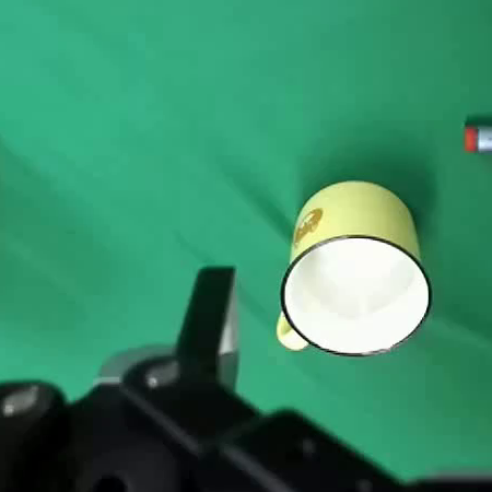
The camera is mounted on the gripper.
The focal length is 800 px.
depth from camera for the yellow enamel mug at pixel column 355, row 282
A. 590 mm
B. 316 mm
A.
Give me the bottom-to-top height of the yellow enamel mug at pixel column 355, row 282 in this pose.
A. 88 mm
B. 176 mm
A.
